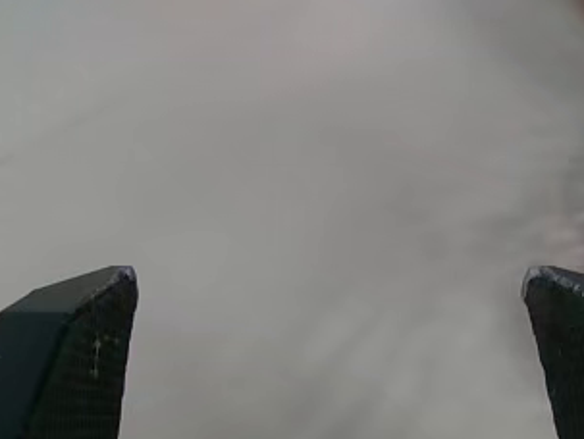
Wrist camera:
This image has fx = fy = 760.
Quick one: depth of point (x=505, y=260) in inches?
12.5 in.
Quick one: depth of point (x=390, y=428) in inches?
10.1 in.
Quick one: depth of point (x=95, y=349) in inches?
3.2 in.
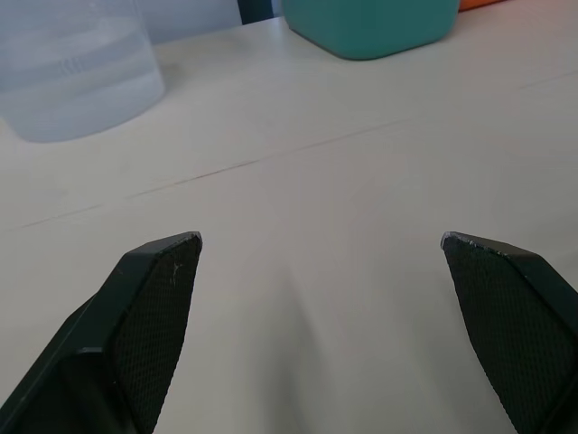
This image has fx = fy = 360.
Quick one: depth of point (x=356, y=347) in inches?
5.2 in.
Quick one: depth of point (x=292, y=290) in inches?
6.0 in.
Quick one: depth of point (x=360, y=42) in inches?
14.3 in.
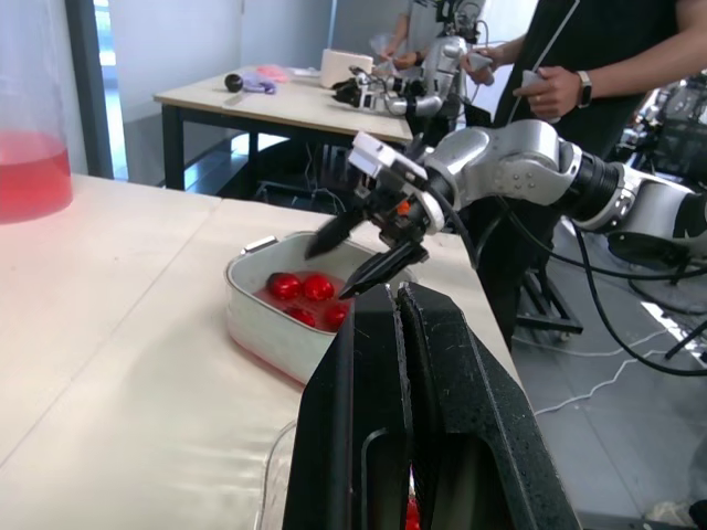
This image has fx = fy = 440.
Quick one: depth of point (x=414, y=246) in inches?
13.8 in.
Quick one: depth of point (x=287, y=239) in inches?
17.0 in.
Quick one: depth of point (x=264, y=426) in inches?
12.8 in.
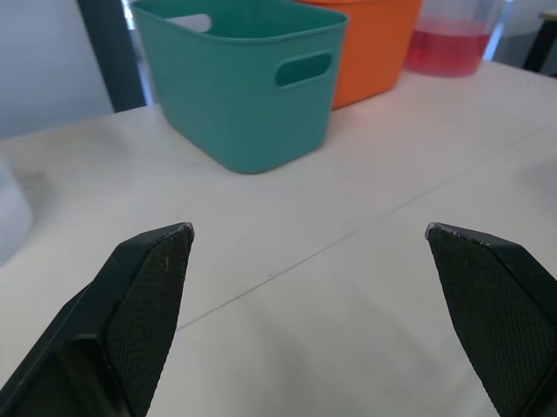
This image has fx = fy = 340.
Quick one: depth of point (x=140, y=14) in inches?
14.9 in.
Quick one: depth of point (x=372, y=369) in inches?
8.1 in.
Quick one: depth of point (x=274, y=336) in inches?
8.8 in.
